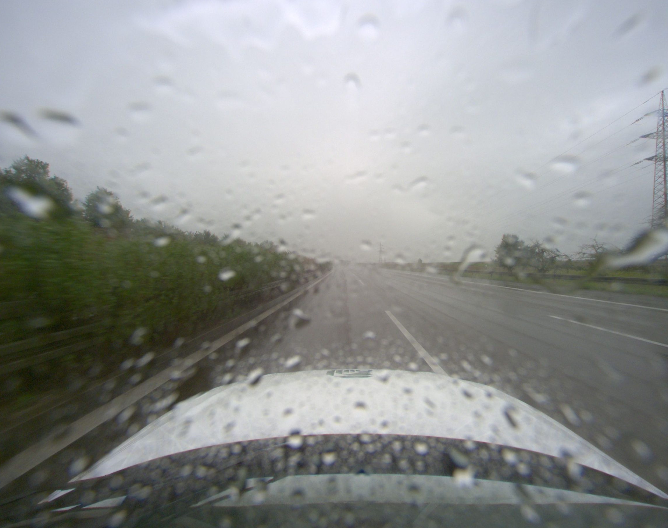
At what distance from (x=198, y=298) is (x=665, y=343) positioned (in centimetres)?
901

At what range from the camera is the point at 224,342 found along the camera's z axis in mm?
5698

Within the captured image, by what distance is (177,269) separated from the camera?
590 cm

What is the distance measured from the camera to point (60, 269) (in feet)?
12.4

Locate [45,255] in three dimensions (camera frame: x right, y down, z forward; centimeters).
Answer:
(-362, -11, 371)

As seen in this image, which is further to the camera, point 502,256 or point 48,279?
point 502,256

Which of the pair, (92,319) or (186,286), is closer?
(92,319)

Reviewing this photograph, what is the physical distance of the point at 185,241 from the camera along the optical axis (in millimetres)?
6688

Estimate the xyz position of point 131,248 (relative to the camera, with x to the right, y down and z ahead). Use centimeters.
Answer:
(-341, -26, 490)

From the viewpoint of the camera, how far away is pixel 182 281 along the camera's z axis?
19.8ft

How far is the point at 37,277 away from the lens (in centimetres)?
362

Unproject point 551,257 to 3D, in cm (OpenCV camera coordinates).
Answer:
(3346, -104, 4190)

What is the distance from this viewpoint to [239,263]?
360 inches

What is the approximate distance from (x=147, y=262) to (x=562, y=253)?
169 feet

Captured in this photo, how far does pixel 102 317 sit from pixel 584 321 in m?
9.98

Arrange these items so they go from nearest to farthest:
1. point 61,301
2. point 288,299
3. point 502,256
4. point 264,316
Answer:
point 61,301, point 264,316, point 288,299, point 502,256

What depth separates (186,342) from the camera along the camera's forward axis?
17.7ft

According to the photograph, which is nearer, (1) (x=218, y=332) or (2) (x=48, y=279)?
(2) (x=48, y=279)

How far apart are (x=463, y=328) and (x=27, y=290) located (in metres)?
7.24

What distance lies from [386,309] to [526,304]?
5.11 meters

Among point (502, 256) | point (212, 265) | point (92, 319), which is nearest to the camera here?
point (92, 319)

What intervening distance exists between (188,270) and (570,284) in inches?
808

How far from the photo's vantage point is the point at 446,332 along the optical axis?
5942 mm
